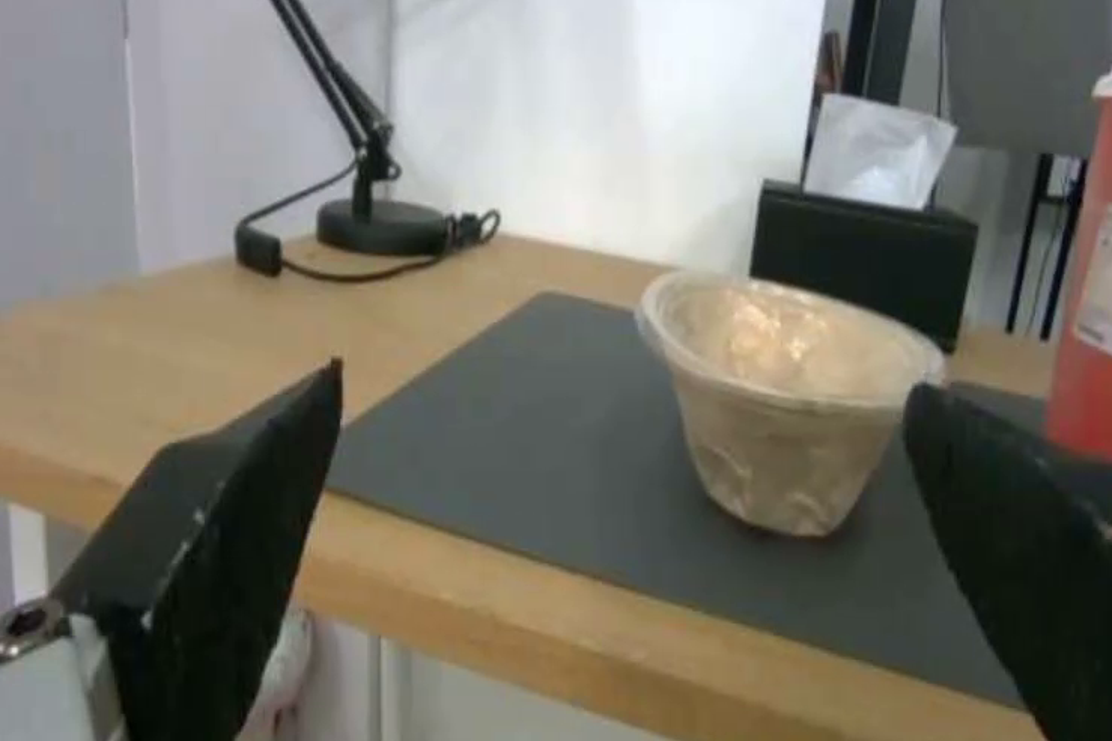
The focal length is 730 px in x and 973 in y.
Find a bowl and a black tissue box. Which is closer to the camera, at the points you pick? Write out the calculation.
Bowl: pixel (774, 457), depth ≈ 31.5 cm
Black tissue box: pixel (894, 261), depth ≈ 68.1 cm
Compare the depths: 31.5 < 68.1
Closer: bowl
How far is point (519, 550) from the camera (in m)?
0.321
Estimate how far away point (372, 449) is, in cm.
38.4
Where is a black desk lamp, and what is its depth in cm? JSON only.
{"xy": [363, 223], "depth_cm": 75.7}
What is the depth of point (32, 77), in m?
0.882
